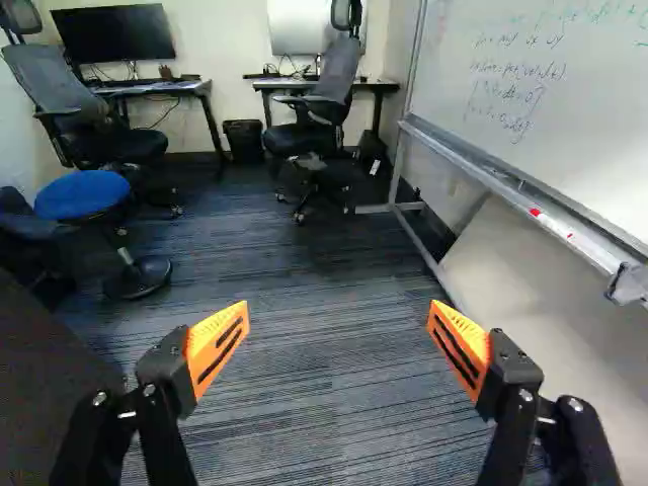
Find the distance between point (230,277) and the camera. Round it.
136 cm.

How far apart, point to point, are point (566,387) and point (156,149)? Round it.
233 cm.

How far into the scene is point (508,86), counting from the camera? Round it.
73 cm.

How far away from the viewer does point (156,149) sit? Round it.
154 cm.

